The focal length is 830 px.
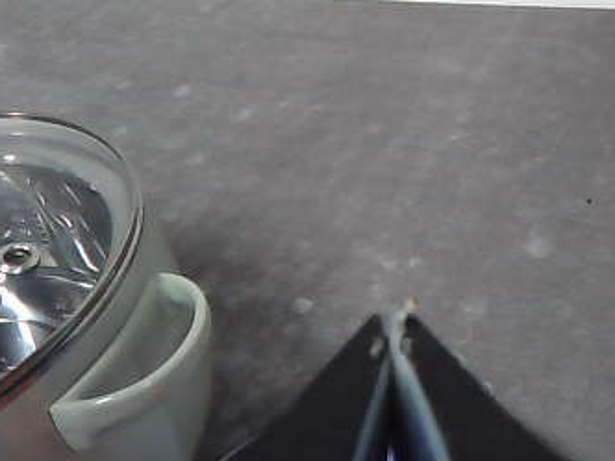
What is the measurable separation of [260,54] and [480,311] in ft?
1.28

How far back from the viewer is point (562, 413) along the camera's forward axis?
0.41 metres

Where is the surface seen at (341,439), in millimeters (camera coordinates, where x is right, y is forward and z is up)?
(4, 91, -22)

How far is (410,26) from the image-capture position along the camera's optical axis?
2.504 feet

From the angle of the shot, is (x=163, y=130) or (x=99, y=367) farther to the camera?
(x=163, y=130)

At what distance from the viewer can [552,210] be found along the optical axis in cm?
52.2

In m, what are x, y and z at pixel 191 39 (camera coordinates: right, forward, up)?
(-0.112, 0.813, 0.185)

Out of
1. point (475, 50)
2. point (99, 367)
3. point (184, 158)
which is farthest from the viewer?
point (475, 50)

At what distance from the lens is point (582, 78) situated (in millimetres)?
636

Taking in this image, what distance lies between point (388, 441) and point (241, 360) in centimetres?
36.0

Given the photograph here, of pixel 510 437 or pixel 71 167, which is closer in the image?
pixel 510 437

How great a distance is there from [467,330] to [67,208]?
22.1 centimetres

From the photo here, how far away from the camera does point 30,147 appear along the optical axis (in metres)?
0.44

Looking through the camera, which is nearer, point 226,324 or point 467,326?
point 467,326

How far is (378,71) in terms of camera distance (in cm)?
70.4

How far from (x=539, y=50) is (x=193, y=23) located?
355 mm

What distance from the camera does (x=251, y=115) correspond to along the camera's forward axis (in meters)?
0.68

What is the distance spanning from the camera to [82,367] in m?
0.32

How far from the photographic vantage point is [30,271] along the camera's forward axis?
0.47 metres

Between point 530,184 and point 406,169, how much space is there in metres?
0.09

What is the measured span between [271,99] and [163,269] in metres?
0.36

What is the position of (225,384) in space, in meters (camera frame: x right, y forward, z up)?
(-0.044, 0.462, -0.082)

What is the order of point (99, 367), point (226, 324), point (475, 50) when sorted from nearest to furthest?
1. point (99, 367)
2. point (226, 324)
3. point (475, 50)
